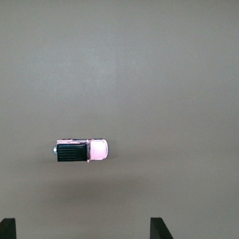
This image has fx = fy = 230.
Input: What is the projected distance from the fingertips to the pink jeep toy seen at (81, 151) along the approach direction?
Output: 14.8 inches
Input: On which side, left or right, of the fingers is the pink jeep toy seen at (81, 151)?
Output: left
